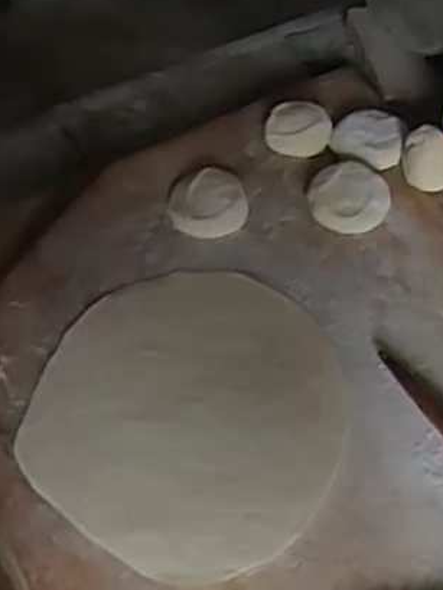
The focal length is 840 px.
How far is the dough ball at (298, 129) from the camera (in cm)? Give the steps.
Edge pixels: (263, 128), (332, 128)
True size ≈ 6.6 cm
Size in the image = 332 − 263 = 69 px
Distance = focal length × true size / size in the image = 840 × 6.6 / 69 = 80.3 cm
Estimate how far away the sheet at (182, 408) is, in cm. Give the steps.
Edge pixels: (18, 427), (350, 427)
True size ≈ 25.4 cm
Size in the image = 350 − 18 = 332 px
Distance = focal length × true size / size in the image = 840 × 25.4 / 332 = 64.3 cm
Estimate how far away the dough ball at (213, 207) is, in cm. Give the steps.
Edge pixels: (167, 204), (249, 204)
True size ≈ 7.3 cm
Size in the image = 249 − 167 = 82 px
Distance = focal length × true size / size in the image = 840 × 7.3 / 82 = 74.8 cm
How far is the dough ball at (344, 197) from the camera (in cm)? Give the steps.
Edge pixels: (306, 197), (391, 197)
True size ≈ 7.6 cm
Size in the image = 391 − 306 = 85 px
Distance = focal length × true size / size in the image = 840 × 7.6 / 85 = 75.1 cm
